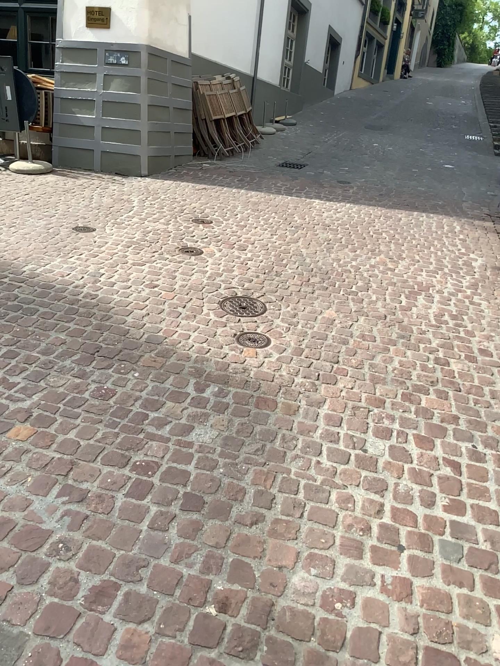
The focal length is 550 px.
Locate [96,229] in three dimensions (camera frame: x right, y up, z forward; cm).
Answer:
(-127, 81, 462)

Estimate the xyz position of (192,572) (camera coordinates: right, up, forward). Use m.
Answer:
(-0.17, -0.76, 1.72)

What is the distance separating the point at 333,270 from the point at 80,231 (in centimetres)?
208

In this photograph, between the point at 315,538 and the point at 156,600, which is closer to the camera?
the point at 156,600

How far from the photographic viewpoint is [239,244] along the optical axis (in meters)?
4.50

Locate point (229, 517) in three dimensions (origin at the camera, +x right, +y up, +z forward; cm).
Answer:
(-7, -67, 193)

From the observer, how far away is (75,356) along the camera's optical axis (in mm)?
2789

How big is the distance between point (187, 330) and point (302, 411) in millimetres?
907

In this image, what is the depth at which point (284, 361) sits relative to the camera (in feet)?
9.61

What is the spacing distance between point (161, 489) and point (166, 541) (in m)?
0.24

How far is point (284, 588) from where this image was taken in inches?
66.9

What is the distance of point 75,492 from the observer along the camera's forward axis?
6.45 feet

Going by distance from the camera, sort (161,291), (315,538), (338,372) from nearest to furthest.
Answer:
1. (315,538)
2. (338,372)
3. (161,291)

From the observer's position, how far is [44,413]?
2.35m

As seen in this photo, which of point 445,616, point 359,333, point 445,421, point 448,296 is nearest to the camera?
point 445,616

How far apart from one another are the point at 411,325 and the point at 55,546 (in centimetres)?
245

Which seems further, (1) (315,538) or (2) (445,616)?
(1) (315,538)

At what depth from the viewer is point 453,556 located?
1.87 meters

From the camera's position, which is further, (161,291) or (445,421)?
(161,291)

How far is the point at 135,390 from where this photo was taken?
2580 mm

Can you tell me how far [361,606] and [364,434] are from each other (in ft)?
2.85

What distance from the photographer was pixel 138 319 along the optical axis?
3186mm

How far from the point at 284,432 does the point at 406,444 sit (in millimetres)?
532
